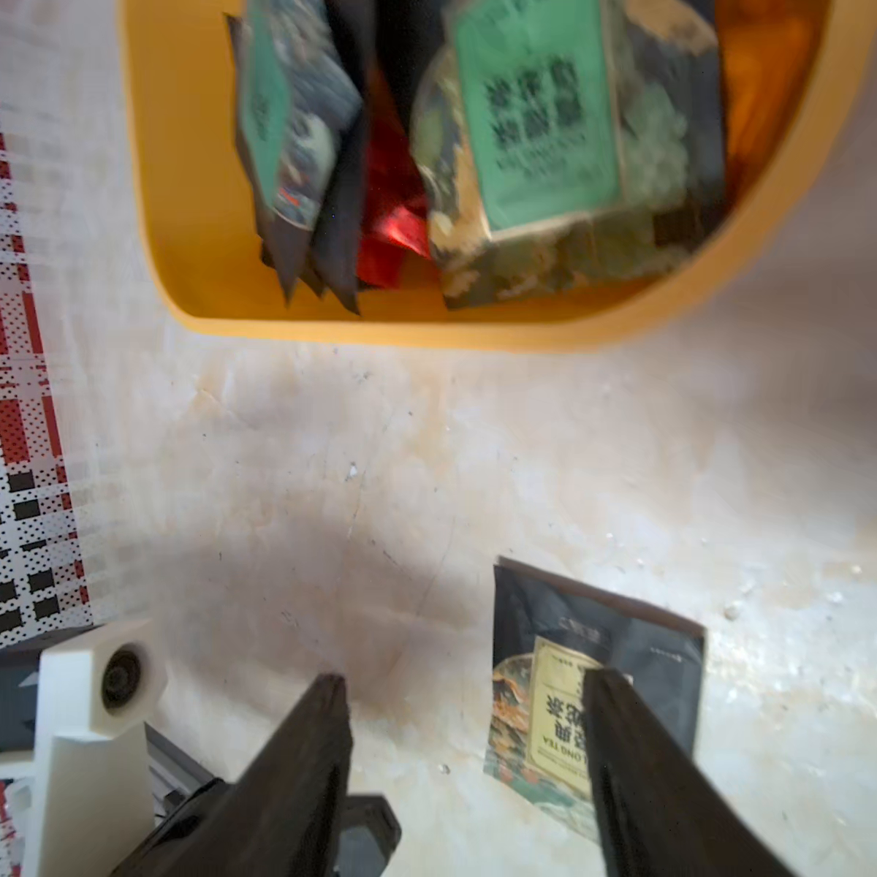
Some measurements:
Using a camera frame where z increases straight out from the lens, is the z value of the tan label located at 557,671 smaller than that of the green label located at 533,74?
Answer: no
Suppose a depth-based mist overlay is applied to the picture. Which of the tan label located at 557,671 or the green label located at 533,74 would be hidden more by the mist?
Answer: the tan label
